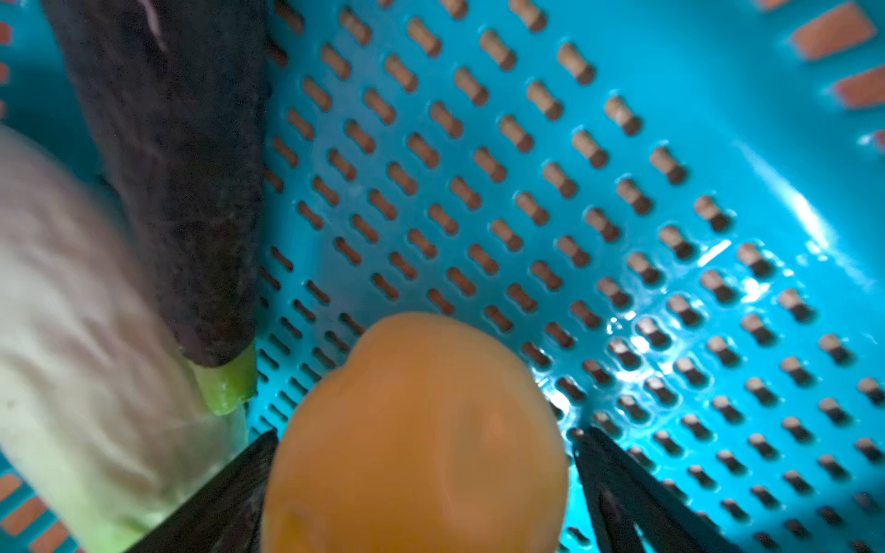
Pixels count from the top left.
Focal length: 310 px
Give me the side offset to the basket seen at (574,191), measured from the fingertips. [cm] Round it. Right 4 centimetres.
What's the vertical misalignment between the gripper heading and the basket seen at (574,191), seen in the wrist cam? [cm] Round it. Up 7 centimetres.
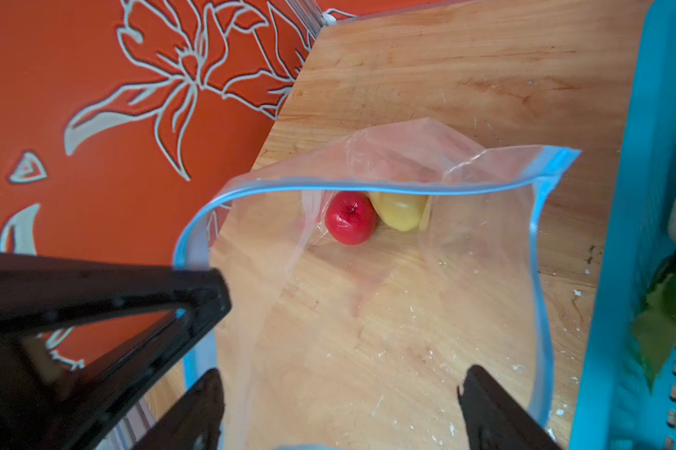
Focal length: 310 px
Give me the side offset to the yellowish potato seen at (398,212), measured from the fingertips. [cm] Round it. Right 6 centimetres.
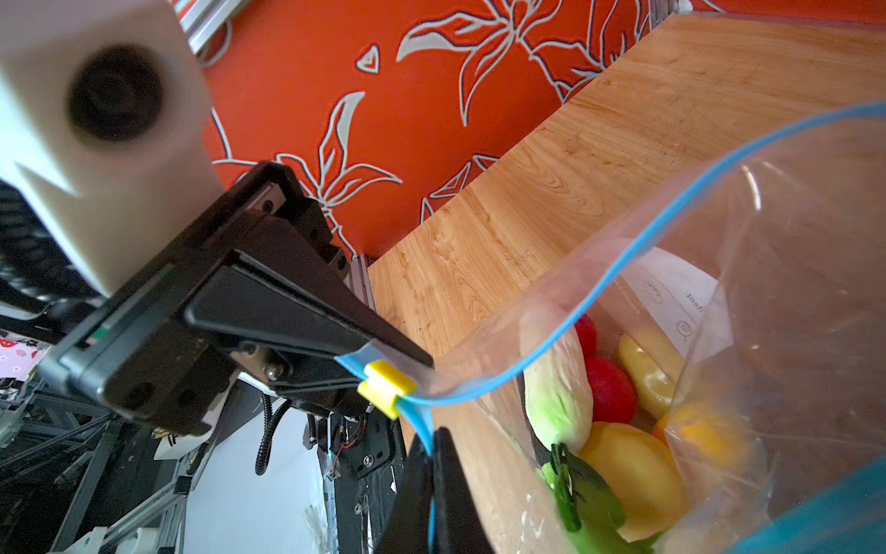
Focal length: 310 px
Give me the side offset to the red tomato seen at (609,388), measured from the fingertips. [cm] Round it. Right 15 centimetres.
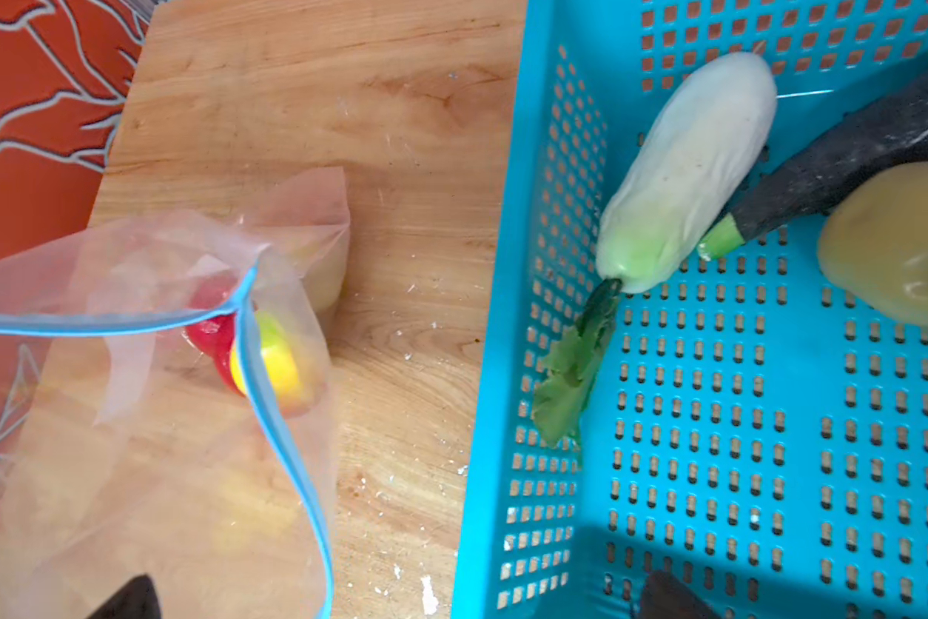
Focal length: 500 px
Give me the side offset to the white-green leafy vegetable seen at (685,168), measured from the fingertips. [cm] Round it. Right 15 centimetres.
